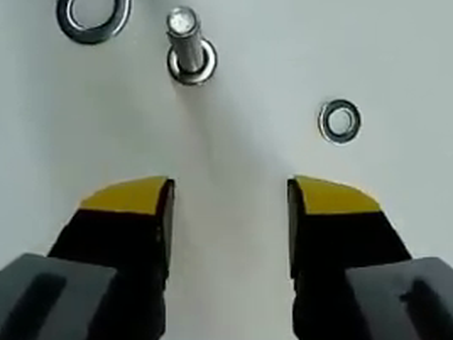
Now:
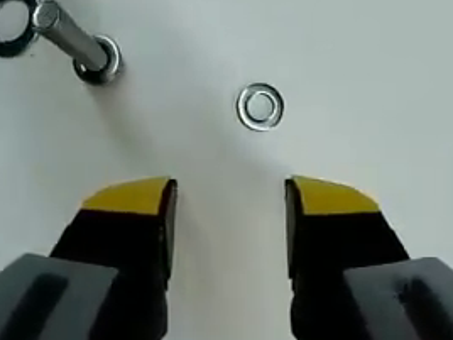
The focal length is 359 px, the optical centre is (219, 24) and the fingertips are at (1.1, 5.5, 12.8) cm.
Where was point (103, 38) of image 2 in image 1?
[202, 40]
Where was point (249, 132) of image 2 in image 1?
[325, 144]
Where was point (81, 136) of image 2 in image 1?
[162, 133]
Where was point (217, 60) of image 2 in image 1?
[299, 70]
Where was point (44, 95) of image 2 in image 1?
[122, 87]
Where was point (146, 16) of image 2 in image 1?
[238, 20]
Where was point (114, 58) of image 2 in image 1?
[210, 61]
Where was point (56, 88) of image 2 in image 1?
[139, 82]
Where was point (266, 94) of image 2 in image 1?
[346, 110]
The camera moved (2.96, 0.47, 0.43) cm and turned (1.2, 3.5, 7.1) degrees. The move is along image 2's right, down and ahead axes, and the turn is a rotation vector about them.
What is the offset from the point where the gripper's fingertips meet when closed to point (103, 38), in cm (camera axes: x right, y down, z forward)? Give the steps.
Same point in image 1: (202, 40)
Lens distortion: small
Corrected for the turn = (202, 40) rotated by (-1.2, -3.5, -7.1) degrees = (183, 51)
Disparity in x = 183 - 103 = 80 px
Pixels from centre = 183 - 219 = -36 px
Depth = (focal length · move right - pixels from centre · move ahead) / disparity = (359 · 2.96 - (-36) · 0.43) / 80 = (1062.64 - (-15.48)) / 80 = 1078.12 / 80 = 13.5 cm
Right of the camera = (x - centre x) · depth / focal length = (103 - 219) · 13.5 / 359 = -4.4 cm
Down from the camera = (y - centre y) · depth / focal length = (38 - 24) · 13.5 / 359 = 0.5 cm
Offset = (right, down, depth) - fingertips = (-4.4, 0.5, 13.5) - (1.1, 5.5, 12.8) = (-5.5, -5.0, 0.7) cm
Would closing now pinch that exact spot? no
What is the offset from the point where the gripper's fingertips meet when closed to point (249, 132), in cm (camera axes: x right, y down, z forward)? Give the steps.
Same point in image 1: (325, 144)
Lens distortion: too large to triangulate
Estimated depth ≈ 13.7 cm
Right of the camera ≈ 1.2 cm
Down from the camera ≈ 4.3 cm
Offset = (right, down, depth) - fingertips = (1.2, 4.3, 13.7) - (1.1, 5.5, 12.8) = (0.1, -1.2, 0.9) cm
Would closing now pinch that exact spot? maybe
